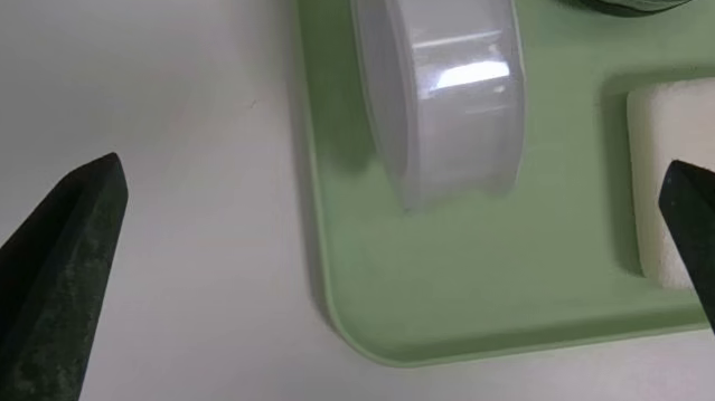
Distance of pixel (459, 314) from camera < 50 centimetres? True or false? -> true
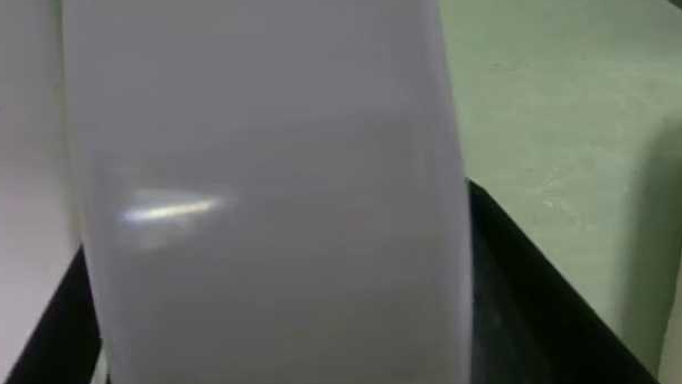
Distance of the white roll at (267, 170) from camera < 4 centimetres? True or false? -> false
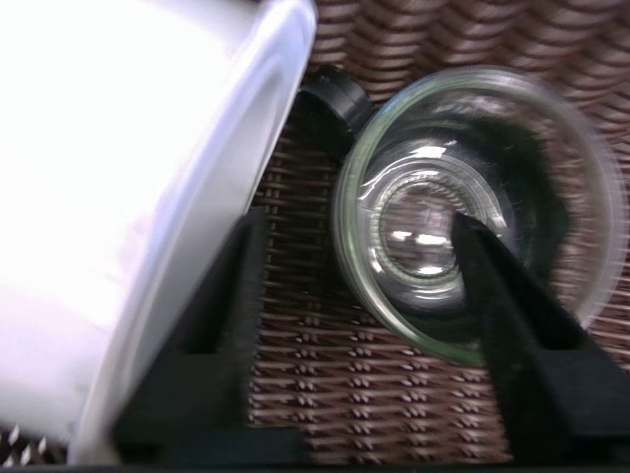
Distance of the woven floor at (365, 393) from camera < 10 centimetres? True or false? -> false
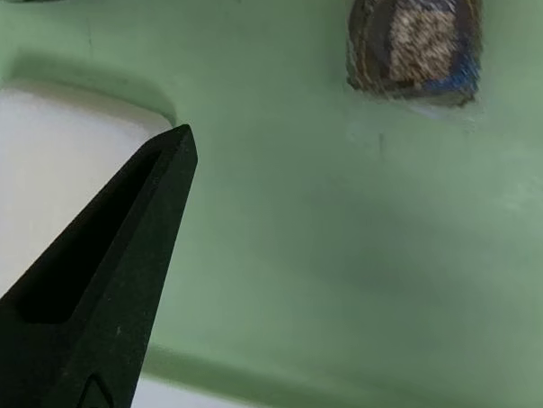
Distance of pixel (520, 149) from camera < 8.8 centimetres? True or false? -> false
